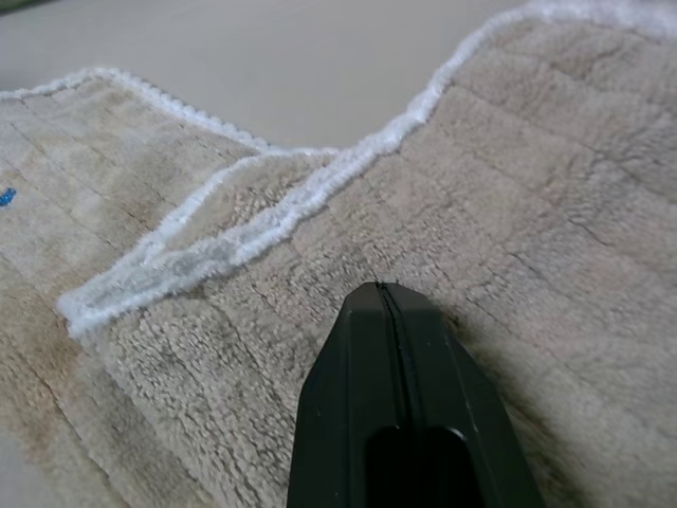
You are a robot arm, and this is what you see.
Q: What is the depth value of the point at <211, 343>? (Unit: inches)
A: Approx. 3.6 inches
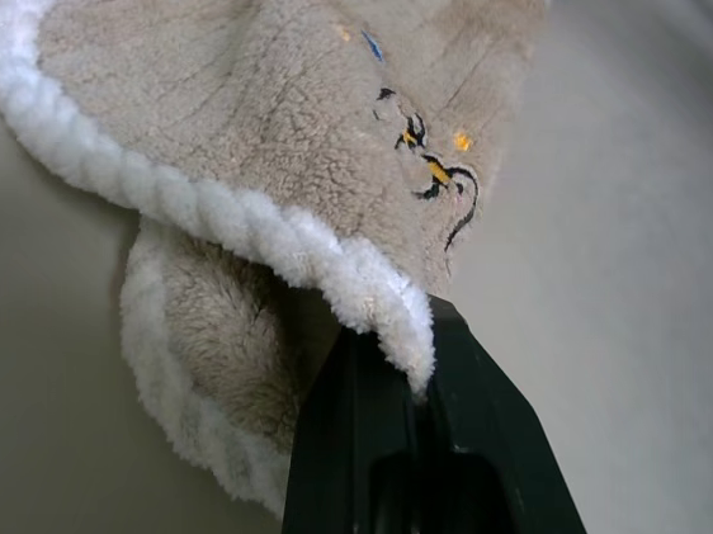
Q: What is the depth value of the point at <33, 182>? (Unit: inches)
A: Approx. 3.8 inches
